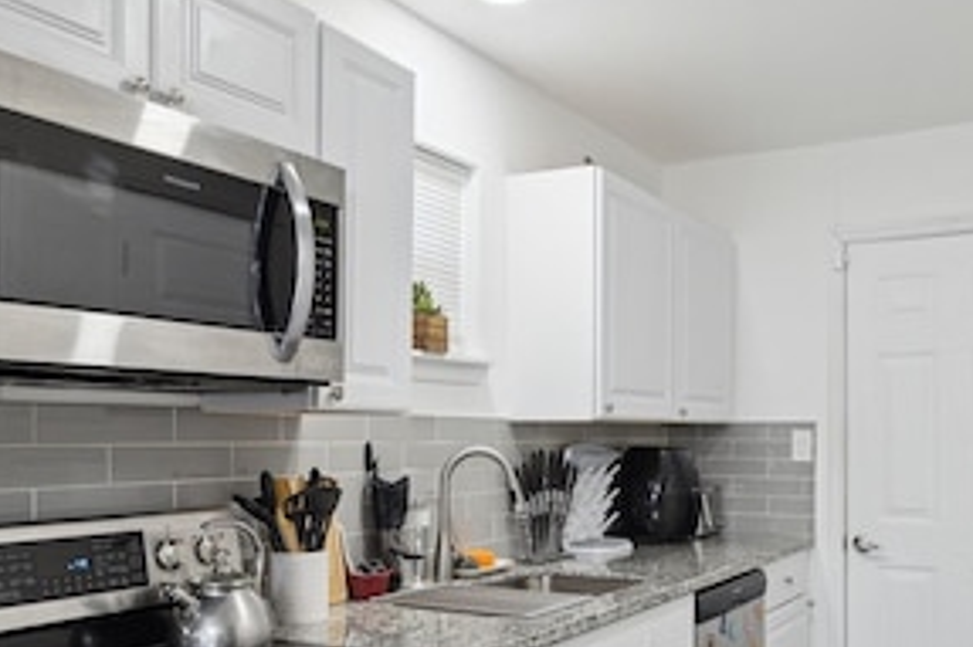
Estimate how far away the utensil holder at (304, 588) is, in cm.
224.2
